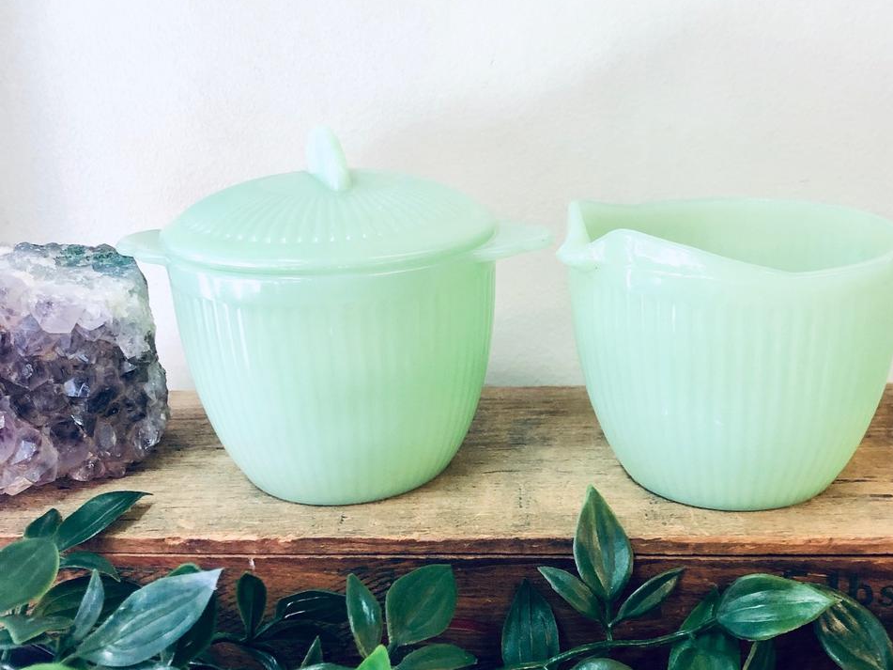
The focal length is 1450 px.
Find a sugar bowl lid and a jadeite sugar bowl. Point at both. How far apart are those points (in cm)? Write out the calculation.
Sugar bowl lid: pixel (327, 219), depth ≈ 41.4 cm
Jadeite sugar bowl: pixel (334, 322), depth ≈ 41.2 cm
Gap in the image plane ≈ 3.0 cm
Depth gap = 41.4 - 41.2 = 0.2 cm
Straight-line distance = √(gap in the image plane² + depth gap²) = √(3.0² + 0.2²) = 3.0 cm
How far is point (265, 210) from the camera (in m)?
0.419
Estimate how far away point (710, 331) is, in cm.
40.3
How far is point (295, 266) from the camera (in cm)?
40.3
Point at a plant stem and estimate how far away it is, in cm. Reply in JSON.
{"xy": [558, 662], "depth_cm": 40.5}
